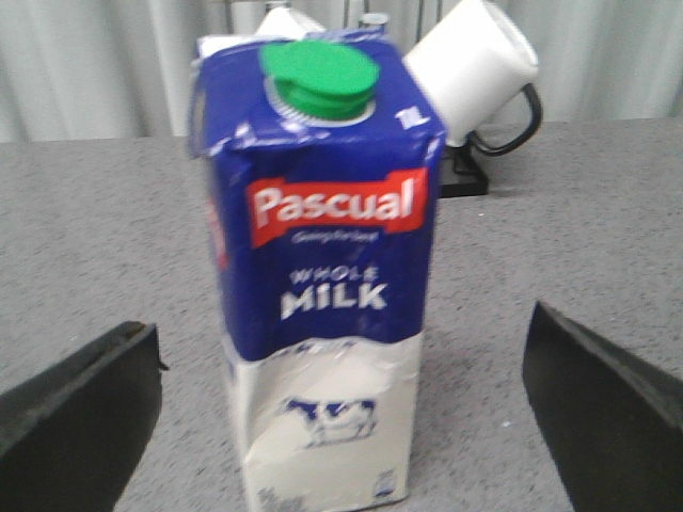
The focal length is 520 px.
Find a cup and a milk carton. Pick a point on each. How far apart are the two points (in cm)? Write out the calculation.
Cup: at (475, 61), depth ≈ 39.0 cm
Milk carton: at (318, 138), depth ≈ 14.6 cm
Offset across the image ≈ 14.6 cm
Depth offset = 39.0 − 14.6 = 24.4 cm
Straight-line distance = √(offset across the image² + depth offset²) = √(14.6² + 24.4²) = 28.4 cm
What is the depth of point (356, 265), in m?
0.170
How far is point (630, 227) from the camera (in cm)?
44.4
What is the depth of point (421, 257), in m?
0.172
